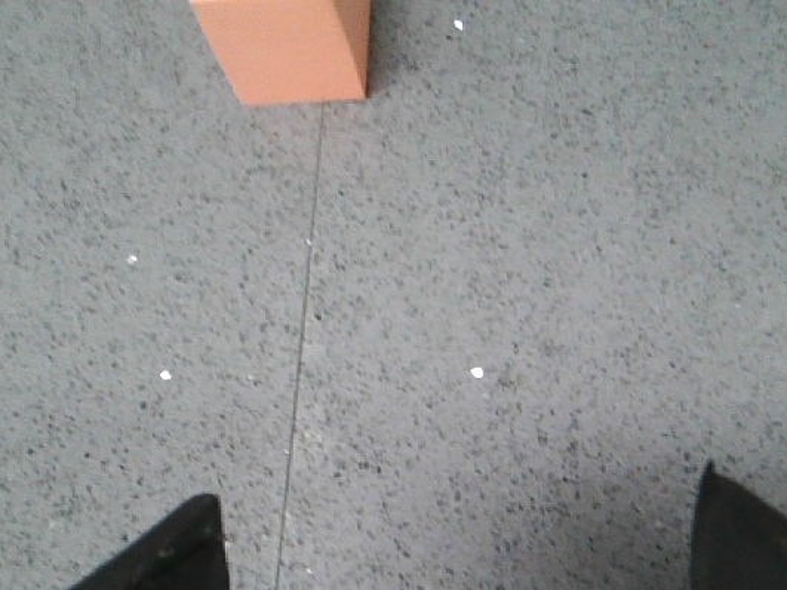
Input: In this picture, the orange cube is left of the gripper or right?
Output: left
Input: Along the line the hand is pointing, how far ahead of the fingertips does the orange cube lie (cm)? A rough figure will do. Digits only.
Output: 25
Input: Up or down, and how much, to bring the fingers in line with the orange cube in the wrist camera picture (cm)? A rough figure will do. Digits only. Use signs: + is down.
Output: -8
